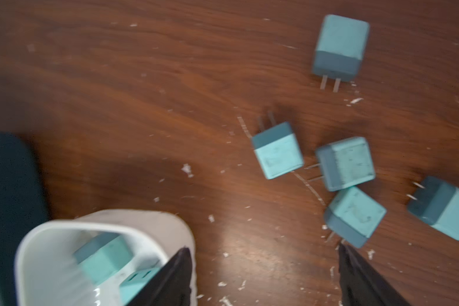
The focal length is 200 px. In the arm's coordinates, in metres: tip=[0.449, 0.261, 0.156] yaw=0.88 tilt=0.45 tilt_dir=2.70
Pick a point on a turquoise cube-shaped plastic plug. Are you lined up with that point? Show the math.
Turquoise cube-shaped plastic plug: at (354, 214)
Going straight down, the gripper lands at: (272, 191)
Offset right in the picture ≈ 0.080 m
Offset up in the picture ≈ -0.013 m
Picture right, in the arm's axes = (cos(yaw), sin(yaw)) = (cos(0.88), sin(0.88)) = (0.637, 0.771)
Picture up, in the arm's axes = (-sin(yaw), cos(yaw)) = (-0.771, 0.637)
Move = offset right × picture right + offset up × picture up = 0.080 × (0.637, 0.771) + (-0.013) × (-0.771, 0.637) = (0.061, 0.053) m
Goal = tip + move = (0.449, 0.261) + (0.061, 0.053) = (0.510, 0.314) m
Distance to move = √(0.061² + 0.053²) = 0.081 m
Lined up (within 0.02 m)? 0.081 ≥ 0.02, so no
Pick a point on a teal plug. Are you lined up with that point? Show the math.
Teal plug: at (104, 255)
Going straight down, the gripper lands at: (272, 191)
Offset right in the picture ≈ -0.191 m
Offset up in the picture ≈ -0.070 m
Picture right, in the arm's axes = (cos(yaw), sin(yaw)) = (cos(0.88), sin(0.88)) = (0.637, 0.771)
Picture up, in the arm's axes = (-sin(yaw), cos(yaw)) = (-0.771, 0.637)
Move = offset right × picture right + offset up × picture up = -0.191 × (0.637, 0.771) + (-0.070) × (-0.771, 0.637) = (-0.068, -0.192) m
Goal = tip + move = (0.449, 0.261) + (-0.068, -0.192) = (0.381, 0.069) m
Distance to move = √((-0.068)² + (-0.192)²) = 0.204 m
Lined up (within 0.02 m)? 0.204 ≥ 0.02, so no
